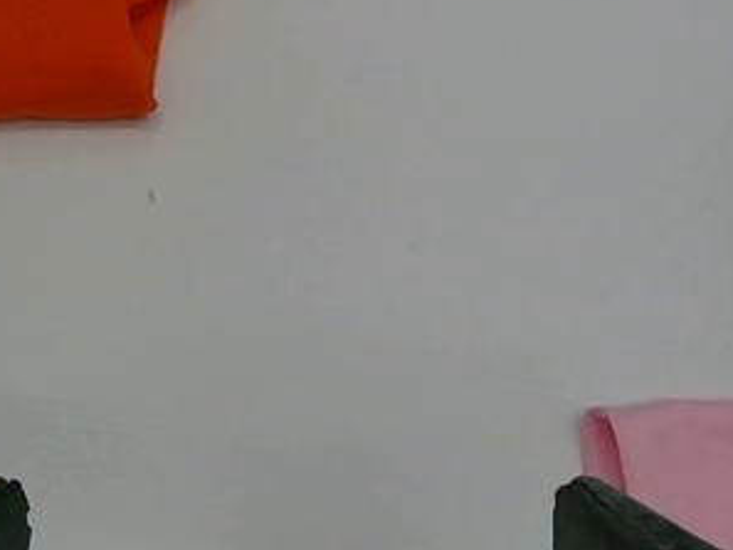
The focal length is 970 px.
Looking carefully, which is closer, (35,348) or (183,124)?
(35,348)

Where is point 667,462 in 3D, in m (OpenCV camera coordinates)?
(0.129, 0.081, 0.412)

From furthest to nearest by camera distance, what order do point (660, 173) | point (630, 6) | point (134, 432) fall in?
point (630, 6), point (660, 173), point (134, 432)

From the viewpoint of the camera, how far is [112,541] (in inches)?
13.81

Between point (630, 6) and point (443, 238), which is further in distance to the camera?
point (630, 6)

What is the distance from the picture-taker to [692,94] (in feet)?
1.691

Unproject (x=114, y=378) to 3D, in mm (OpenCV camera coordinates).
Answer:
(-101, 42, 381)

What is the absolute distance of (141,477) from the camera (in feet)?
1.196

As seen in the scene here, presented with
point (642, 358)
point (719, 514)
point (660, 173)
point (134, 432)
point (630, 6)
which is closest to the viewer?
point (134, 432)

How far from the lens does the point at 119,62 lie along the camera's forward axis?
417 millimetres

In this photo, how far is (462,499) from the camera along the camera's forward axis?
1.270ft

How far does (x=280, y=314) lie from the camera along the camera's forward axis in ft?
1.341

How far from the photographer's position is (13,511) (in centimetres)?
14.1

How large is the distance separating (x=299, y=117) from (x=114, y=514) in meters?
0.203

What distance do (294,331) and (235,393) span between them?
38 mm

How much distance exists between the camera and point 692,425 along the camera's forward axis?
0.423 m

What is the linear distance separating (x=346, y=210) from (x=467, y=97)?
0.093 meters

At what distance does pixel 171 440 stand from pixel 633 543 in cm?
28.5

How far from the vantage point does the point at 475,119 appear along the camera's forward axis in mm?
478

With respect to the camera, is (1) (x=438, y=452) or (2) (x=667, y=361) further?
(2) (x=667, y=361)

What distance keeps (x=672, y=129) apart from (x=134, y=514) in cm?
32.6

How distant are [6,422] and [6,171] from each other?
114 millimetres

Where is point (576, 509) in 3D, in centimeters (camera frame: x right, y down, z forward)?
(3.0, 3.4, 13.8)
